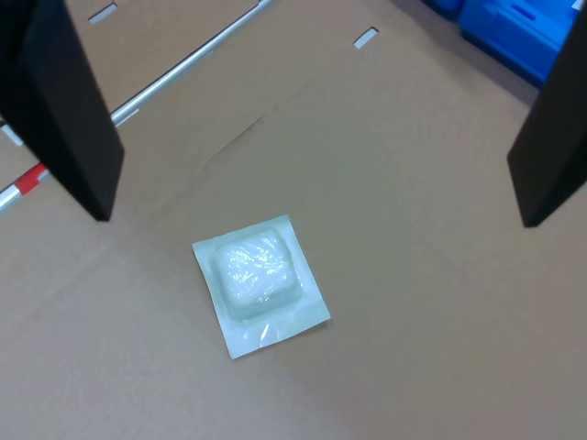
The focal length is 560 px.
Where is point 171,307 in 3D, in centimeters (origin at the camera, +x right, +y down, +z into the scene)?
(-8.6, 6.1, 39.0)

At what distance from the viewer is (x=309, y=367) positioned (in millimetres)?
383

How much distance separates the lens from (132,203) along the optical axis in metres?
0.417

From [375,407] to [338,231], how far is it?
4.94 inches

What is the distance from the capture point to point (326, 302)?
0.400 metres

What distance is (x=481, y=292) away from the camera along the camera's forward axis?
1.350 ft

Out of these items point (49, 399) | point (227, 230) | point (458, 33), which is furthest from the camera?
point (458, 33)

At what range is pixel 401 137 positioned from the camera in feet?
1.495

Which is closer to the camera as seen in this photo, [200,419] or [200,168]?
[200,419]

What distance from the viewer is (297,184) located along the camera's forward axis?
0.433 metres

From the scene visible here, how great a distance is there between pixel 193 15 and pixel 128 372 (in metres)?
0.296

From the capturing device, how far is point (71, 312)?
384 mm

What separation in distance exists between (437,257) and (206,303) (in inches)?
6.75

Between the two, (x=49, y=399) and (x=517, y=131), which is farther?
(x=517, y=131)

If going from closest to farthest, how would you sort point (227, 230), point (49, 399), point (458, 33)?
point (49, 399) → point (227, 230) → point (458, 33)

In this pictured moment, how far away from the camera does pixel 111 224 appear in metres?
0.410

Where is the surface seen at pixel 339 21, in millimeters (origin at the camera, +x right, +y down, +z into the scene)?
(38, -172, 494)

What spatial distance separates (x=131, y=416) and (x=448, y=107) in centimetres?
33.5

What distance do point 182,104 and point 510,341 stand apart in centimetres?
30.2

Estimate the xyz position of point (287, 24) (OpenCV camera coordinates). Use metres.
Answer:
(-0.007, -0.167, 0.489)

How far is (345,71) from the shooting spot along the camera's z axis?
475 mm

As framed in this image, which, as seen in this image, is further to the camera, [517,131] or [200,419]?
[517,131]

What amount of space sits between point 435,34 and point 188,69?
0.705ft
